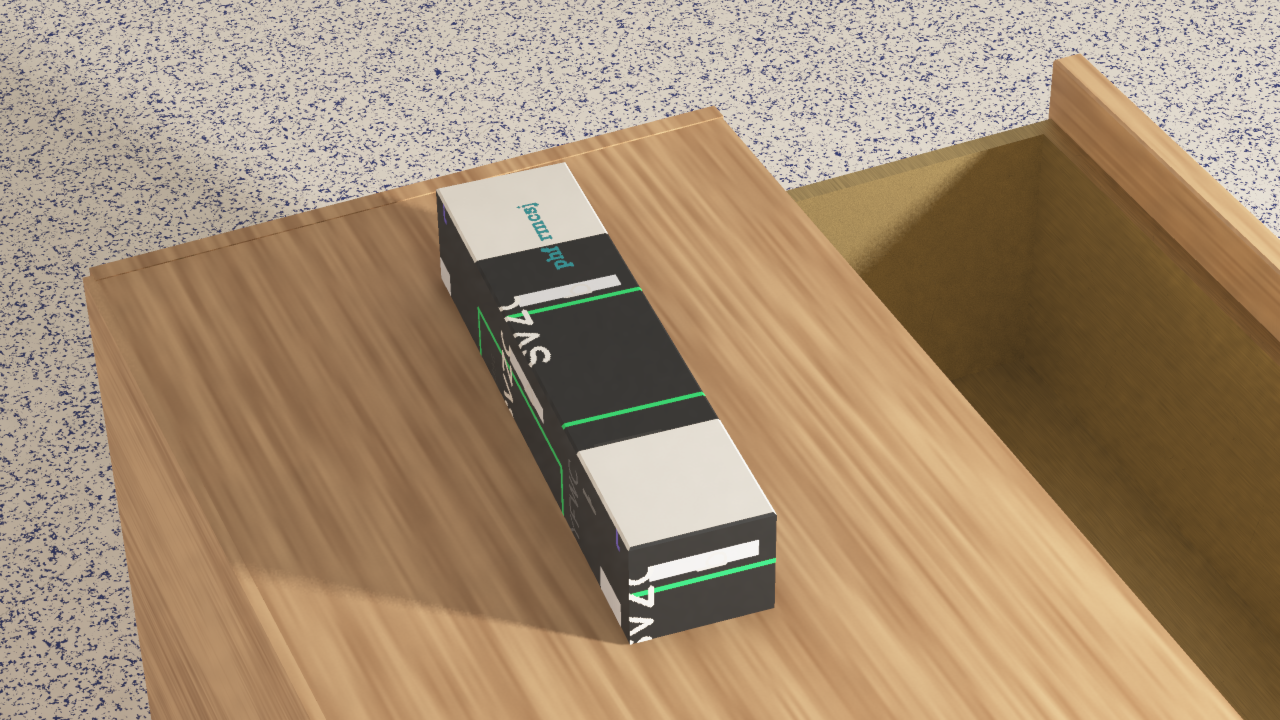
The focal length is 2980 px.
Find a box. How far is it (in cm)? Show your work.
Position in the image: (606, 405)
Edge pixels: (525, 439), (682, 359)
Apparent span = √((682 - 525)² + (439 - 359)²) = 176 px
True span ≈ 5.7 cm
Depth = focal length · true span / apparent span = 2980 · 5.7 / 176 = 96.5 cm
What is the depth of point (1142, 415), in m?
1.123
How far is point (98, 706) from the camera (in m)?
1.276
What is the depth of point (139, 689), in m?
1.284
